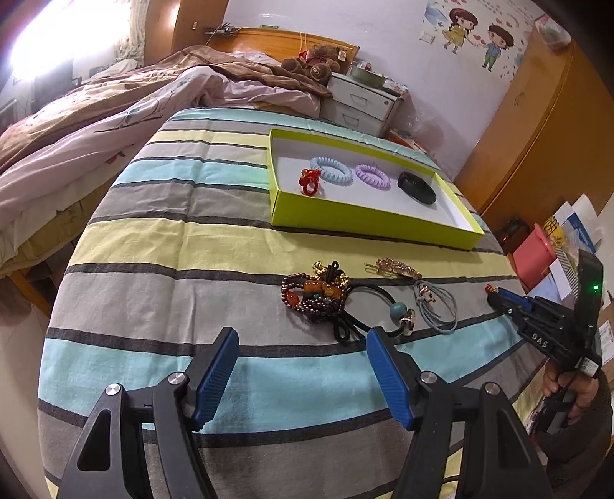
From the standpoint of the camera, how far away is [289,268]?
0.560 ft

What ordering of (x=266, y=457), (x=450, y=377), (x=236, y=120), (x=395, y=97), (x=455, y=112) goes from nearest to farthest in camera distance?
(x=266, y=457), (x=450, y=377), (x=236, y=120), (x=395, y=97), (x=455, y=112)

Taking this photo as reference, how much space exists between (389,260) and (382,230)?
3.1cm

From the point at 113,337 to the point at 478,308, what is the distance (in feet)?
1.053

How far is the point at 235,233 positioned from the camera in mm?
174

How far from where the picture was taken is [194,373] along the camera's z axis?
7.4 centimetres

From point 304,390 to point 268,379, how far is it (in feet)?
0.070

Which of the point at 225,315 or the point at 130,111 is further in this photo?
the point at 130,111

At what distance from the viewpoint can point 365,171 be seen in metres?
0.305

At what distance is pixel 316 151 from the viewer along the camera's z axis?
28.4 centimetres

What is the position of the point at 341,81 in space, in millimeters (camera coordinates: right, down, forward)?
(203, -1028, 988)

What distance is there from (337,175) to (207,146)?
0.165m

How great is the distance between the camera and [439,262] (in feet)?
0.762

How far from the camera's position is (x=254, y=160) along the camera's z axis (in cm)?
25.0

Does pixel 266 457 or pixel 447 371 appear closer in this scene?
pixel 266 457

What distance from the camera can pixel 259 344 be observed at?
13.1cm

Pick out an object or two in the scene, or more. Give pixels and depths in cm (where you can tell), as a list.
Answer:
- black cord tie (384, 311)
- lime green box (368, 223): 20.2 cm
- dark beaded bracelet (315, 294)
- grey elastic (438, 307): 18.9 cm
- gem hair clip (395, 268): 19.4 cm
- wooden wardrobe (537, 134)

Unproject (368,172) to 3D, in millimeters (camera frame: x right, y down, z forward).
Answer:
(90, -135, 305)
